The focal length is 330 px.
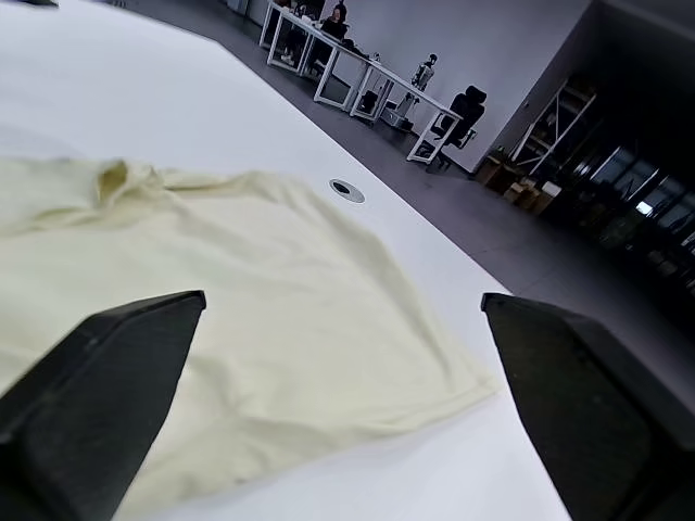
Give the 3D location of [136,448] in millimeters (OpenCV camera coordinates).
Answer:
(-44, 36, 70)

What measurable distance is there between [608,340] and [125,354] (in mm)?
92

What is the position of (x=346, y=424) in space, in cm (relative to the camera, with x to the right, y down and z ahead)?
(0.1, 8.6, 19.3)

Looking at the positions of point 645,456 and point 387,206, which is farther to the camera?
point 387,206

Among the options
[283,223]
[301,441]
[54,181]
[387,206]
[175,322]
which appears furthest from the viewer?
[387,206]

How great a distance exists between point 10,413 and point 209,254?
220 millimetres

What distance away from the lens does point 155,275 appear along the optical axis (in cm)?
21.8

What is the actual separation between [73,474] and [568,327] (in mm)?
92

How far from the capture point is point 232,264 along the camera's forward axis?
10.19 inches

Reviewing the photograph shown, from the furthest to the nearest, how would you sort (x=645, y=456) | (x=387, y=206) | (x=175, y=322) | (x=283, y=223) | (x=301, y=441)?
1. (x=387, y=206)
2. (x=283, y=223)
3. (x=301, y=441)
4. (x=175, y=322)
5. (x=645, y=456)

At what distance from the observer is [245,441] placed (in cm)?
16.2

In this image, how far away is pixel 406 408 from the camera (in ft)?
0.734

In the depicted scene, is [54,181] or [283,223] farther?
[283,223]

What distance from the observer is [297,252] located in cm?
31.1

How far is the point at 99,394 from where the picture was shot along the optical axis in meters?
0.058

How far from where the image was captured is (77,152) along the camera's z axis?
27.9 centimetres

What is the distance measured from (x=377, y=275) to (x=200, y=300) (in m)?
0.256

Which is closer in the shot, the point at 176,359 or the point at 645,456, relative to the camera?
the point at 645,456

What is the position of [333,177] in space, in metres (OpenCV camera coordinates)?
(-0.019, -0.158, 0.521)

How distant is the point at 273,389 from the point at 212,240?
0.461ft

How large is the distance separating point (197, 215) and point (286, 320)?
128mm

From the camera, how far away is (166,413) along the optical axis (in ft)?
0.270

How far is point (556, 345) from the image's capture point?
0.223ft
